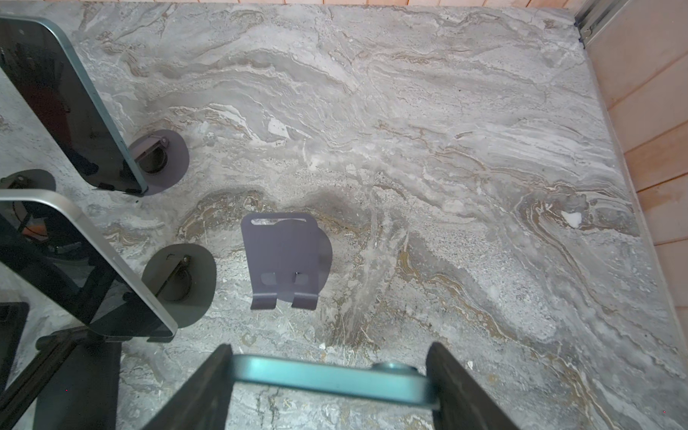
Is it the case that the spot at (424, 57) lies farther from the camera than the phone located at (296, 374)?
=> Yes
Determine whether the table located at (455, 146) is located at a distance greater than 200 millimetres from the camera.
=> Yes
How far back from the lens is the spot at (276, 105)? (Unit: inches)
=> 13.4
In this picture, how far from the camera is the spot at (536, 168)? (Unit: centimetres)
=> 32.1
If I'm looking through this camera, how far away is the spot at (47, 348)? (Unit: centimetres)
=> 21.7
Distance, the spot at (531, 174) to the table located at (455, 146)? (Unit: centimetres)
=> 9.3
